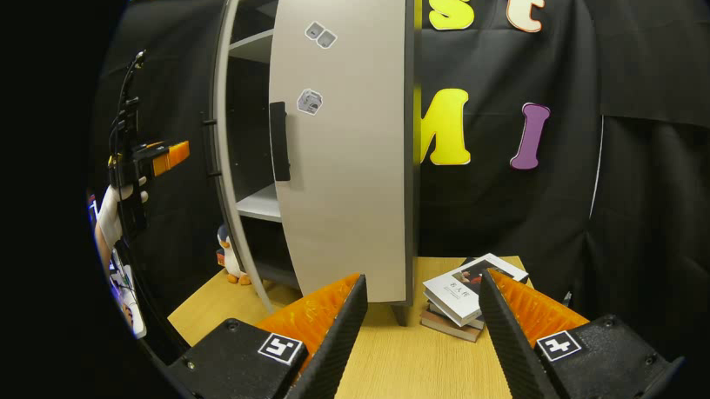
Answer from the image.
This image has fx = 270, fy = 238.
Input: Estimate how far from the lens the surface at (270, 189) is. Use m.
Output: 0.765 metres
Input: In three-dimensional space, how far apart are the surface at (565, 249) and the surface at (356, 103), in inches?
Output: 48.9 inches
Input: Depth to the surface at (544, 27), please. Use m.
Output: 0.653 metres
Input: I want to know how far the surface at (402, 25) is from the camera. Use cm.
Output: 35.0 centimetres
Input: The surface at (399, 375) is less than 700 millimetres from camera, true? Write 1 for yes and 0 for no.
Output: 1
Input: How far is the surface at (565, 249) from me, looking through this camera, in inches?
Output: 37.8 inches
